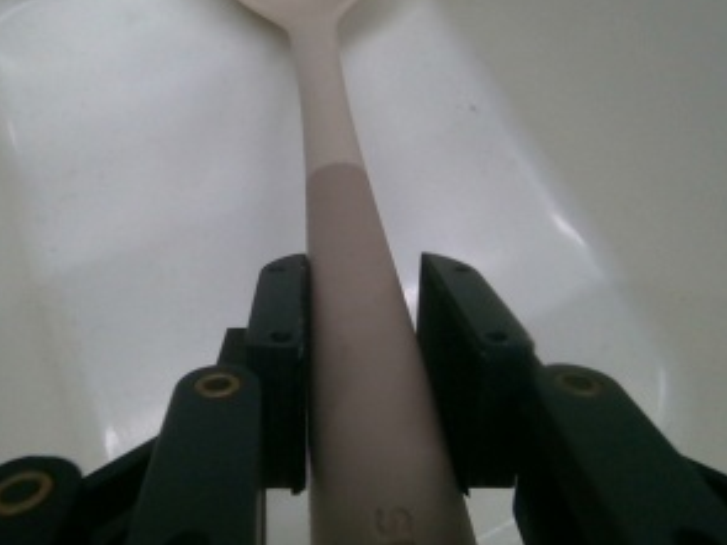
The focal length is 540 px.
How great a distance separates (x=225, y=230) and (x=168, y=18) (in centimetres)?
9.7

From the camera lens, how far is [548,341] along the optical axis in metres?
0.182

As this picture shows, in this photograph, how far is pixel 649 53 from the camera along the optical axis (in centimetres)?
15.8

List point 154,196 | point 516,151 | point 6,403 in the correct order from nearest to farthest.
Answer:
1. point 6,403
2. point 154,196
3. point 516,151

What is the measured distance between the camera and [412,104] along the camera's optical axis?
0.686 ft

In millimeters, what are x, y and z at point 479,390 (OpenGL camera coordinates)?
(15, -16, -74)

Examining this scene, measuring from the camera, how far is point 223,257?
0.175 meters

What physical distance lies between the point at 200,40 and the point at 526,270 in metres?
0.151

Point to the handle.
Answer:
[346,297]

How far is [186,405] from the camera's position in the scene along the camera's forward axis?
65 millimetres

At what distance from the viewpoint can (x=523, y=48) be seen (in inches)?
7.74

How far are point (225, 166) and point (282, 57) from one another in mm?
54

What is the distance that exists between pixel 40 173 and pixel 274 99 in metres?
0.088

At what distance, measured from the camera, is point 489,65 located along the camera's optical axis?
0.213m

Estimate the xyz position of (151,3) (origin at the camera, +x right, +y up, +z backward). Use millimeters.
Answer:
(-86, 109, -206)

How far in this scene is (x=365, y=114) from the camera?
0.669 feet

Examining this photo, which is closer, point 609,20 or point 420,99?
point 609,20

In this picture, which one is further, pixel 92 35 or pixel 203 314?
pixel 92 35
